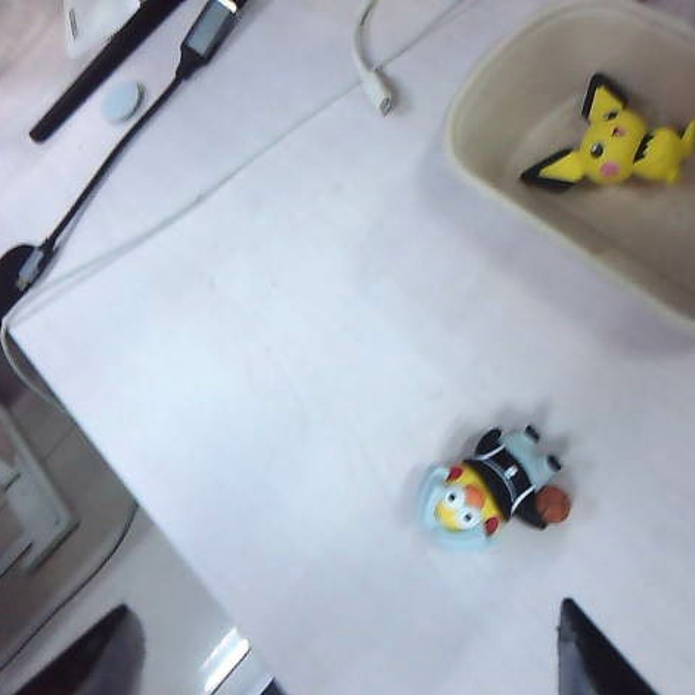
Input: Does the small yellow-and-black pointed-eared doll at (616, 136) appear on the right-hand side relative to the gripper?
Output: Yes
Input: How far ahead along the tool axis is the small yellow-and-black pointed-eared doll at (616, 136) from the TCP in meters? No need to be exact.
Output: 0.26
